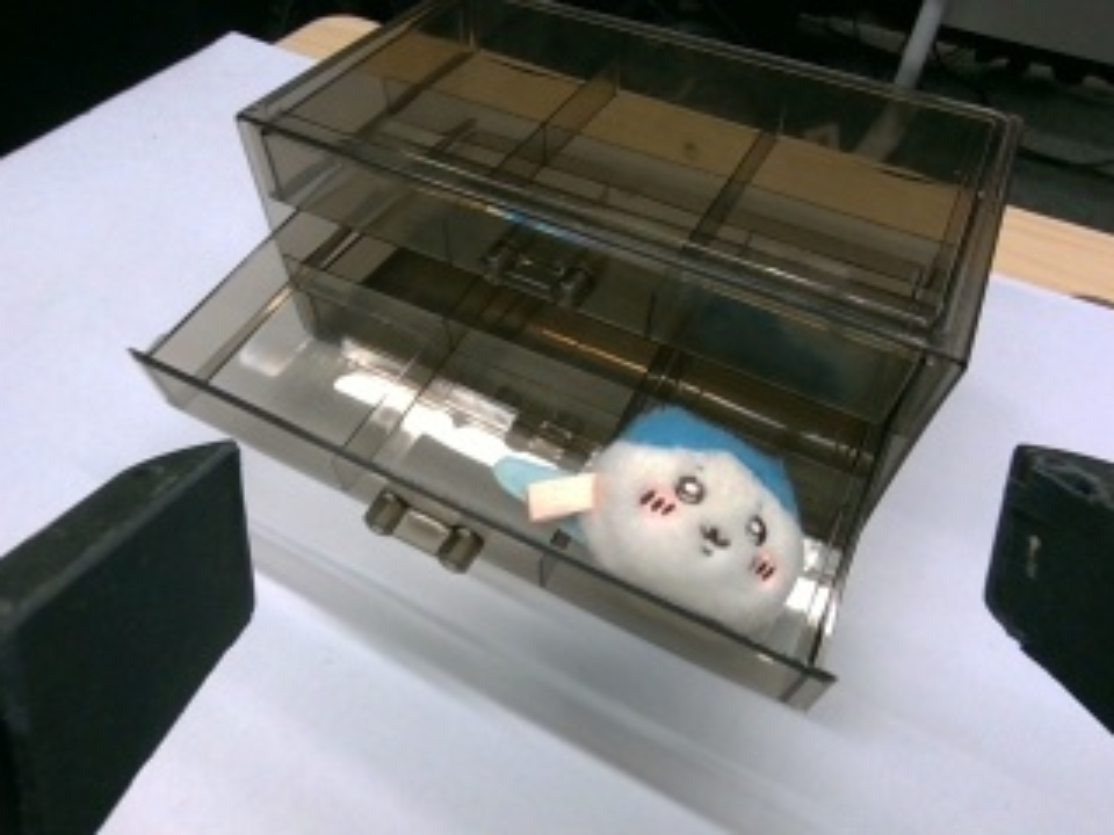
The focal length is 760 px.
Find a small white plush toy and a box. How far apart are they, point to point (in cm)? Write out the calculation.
Small white plush toy: pixel (687, 523), depth ≈ 19.0 cm
Box: pixel (649, 241), depth ≈ 21.0 cm
Gap across the image ≈ 7.6 cm
Depth gap = 21.0 - 19.0 = 2.0 cm
Straight-line distance = √(gap across the image² + depth gap²) = √(7.6² + 2.0²) = 7.9 cm
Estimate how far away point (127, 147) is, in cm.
42.0
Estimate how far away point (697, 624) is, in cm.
18.4
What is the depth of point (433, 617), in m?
0.248
